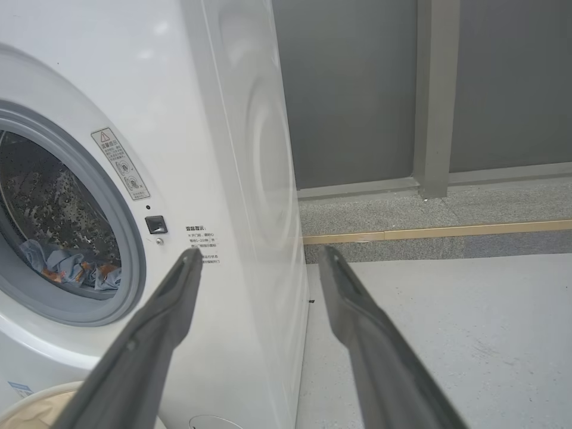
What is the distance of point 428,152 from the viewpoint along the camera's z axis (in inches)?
42.64

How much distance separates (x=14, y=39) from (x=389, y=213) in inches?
42.37

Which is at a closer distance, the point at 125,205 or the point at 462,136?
the point at 125,205

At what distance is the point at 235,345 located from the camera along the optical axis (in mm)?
374

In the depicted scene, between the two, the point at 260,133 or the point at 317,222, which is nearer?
the point at 260,133

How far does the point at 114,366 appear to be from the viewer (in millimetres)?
61

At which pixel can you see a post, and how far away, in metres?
[432,95], 1.005 metres

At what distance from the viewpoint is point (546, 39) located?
959 millimetres

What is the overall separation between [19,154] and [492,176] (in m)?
1.423

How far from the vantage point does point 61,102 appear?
0.284 m

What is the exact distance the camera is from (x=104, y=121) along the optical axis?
0.928 feet

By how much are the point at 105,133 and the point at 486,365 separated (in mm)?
823

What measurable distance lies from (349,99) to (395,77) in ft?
0.560

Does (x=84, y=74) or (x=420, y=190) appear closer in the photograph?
(x=84, y=74)

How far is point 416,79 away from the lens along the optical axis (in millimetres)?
1061

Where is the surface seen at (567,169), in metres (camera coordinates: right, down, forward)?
(1.039, -0.166, 1.122)

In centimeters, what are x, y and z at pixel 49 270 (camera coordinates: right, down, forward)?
(-42.3, 10.0, 48.3)

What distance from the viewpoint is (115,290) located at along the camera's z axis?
19.46 inches
